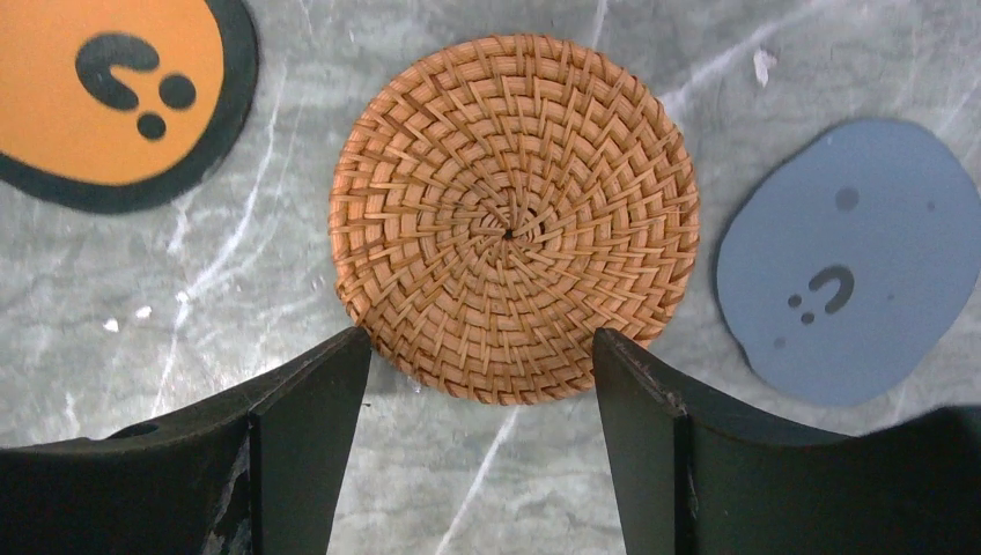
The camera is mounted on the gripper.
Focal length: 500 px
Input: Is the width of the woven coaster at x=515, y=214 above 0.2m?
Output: nope
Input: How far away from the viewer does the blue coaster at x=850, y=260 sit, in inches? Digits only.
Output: 6.1
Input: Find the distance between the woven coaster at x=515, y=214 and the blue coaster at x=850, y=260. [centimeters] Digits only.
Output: 10.7
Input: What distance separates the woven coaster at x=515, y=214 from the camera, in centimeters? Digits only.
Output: 14.3
